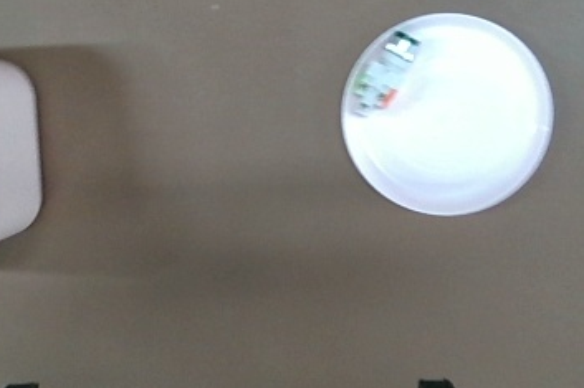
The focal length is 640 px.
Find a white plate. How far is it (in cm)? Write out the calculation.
Pixel: (460, 137)
Edge pixels: (341, 113), (551, 113)
Apparent size = 551 - 341 = 210 px
True size ~ 18.7 cm
Depth = focal length * true size / apparent size = 640 * 18.7 / 210 = 57.0 cm
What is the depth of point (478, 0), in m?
0.581
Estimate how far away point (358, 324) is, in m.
0.643
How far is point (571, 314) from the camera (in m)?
0.584
